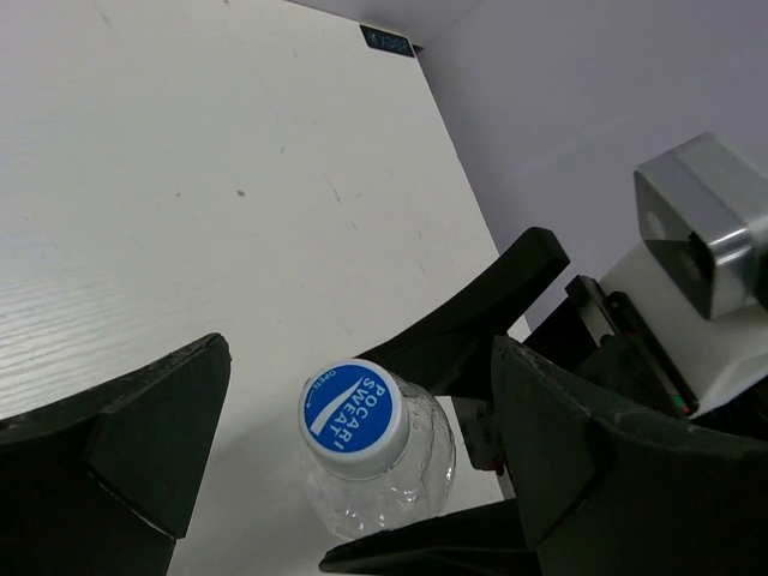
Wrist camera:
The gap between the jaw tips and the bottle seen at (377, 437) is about 3 cm.
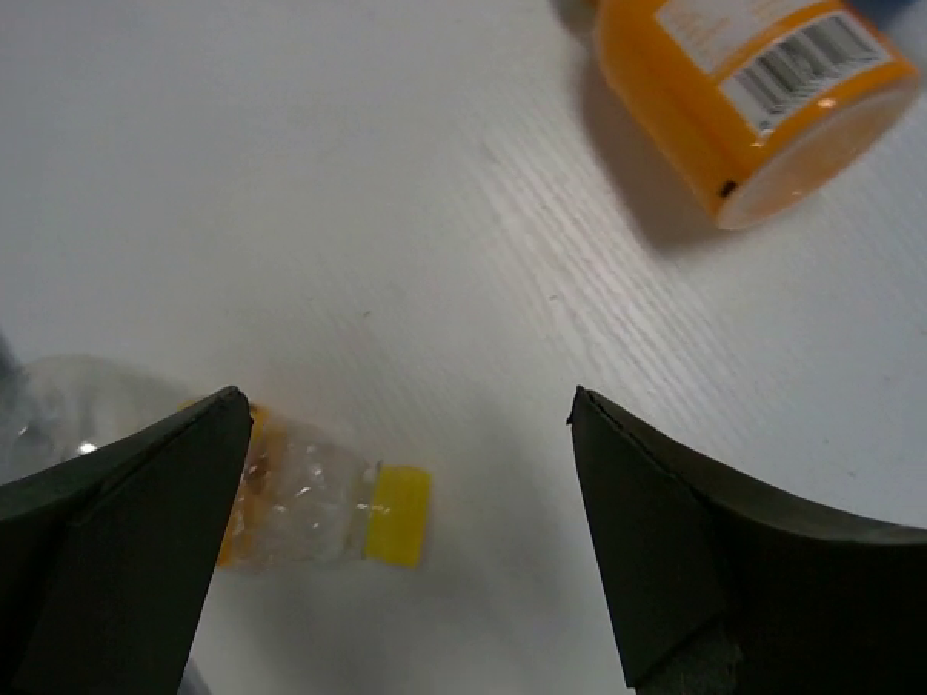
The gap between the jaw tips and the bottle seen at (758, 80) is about 12 cm.
